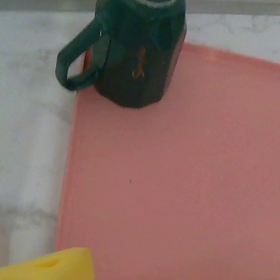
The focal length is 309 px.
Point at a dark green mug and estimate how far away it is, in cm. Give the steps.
Location: (137, 46)
Edges: (88, 24), (179, 53)
Apparent size = √((179 - 88)² + (53 - 24)²) = 96 px
Actual size ≈ 7.7 cm
Depth = focal length × actual size / apparent size = 309 × 7.7 / 96 = 24.8 cm
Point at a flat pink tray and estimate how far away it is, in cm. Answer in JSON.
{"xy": [227, 187], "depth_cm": 32.0}
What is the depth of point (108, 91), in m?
0.300
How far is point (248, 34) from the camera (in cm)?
41.4
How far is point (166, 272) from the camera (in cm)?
27.1
